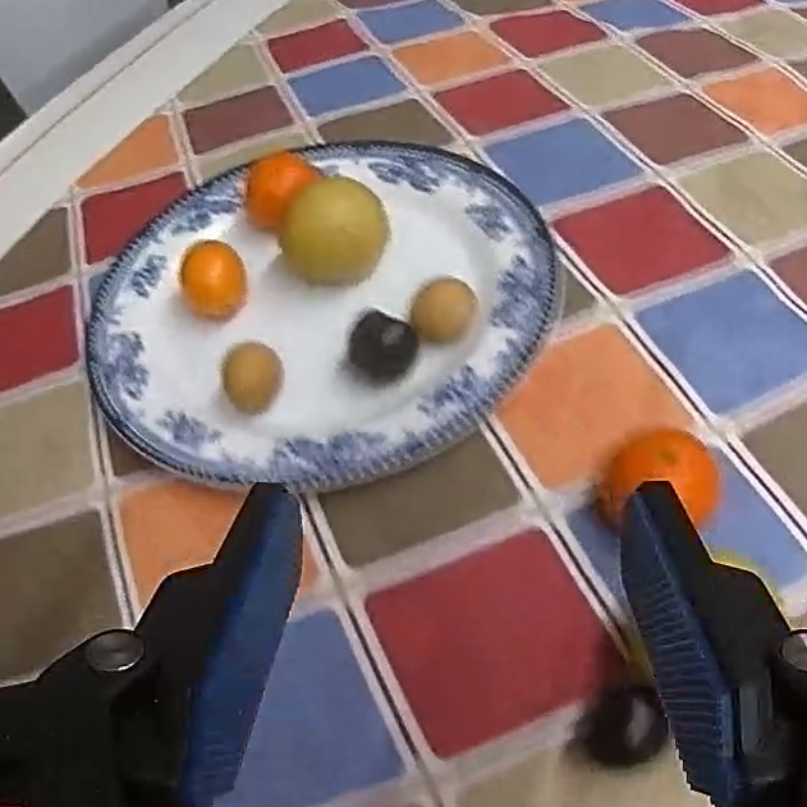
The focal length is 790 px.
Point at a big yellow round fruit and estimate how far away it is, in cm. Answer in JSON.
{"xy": [331, 237], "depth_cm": 33.9}
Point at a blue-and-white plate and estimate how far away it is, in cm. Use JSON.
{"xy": [331, 427], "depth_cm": 30.0}
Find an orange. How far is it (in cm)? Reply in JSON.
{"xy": [658, 457], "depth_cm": 24.7}
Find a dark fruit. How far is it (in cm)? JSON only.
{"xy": [623, 728], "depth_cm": 19.3}
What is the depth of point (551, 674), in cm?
22.7
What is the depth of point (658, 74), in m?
0.49
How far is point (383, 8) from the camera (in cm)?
60.3
